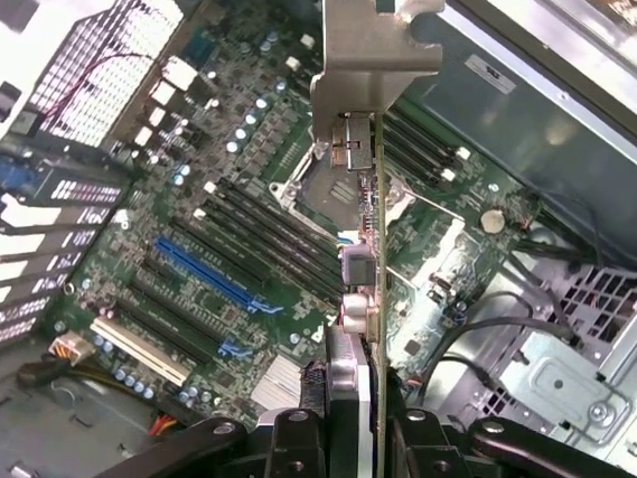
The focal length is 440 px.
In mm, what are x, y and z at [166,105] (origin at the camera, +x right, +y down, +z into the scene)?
(-113, -99, 331)

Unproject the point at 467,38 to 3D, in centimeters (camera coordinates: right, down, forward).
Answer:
(7.1, -9.5, 20.9)

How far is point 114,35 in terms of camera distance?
0.258m

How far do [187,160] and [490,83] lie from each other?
23.1 cm

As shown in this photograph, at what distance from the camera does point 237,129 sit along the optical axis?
353 mm

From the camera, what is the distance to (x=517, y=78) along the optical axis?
0.703 feet

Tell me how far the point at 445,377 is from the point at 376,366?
0.284 metres

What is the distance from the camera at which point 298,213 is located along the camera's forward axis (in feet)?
1.168

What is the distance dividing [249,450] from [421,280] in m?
0.233

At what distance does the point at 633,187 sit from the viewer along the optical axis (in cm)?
23.9

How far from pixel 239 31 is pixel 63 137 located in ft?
0.517

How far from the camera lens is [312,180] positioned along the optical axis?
35.4 cm

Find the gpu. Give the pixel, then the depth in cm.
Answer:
(366, 280), 13.3 cm

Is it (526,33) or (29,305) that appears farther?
(29,305)

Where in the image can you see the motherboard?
(231, 258)

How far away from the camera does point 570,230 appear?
1.225 ft

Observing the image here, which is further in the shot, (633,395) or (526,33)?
(633,395)

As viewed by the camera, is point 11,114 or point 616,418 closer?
point 11,114

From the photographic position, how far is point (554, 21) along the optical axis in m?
0.371
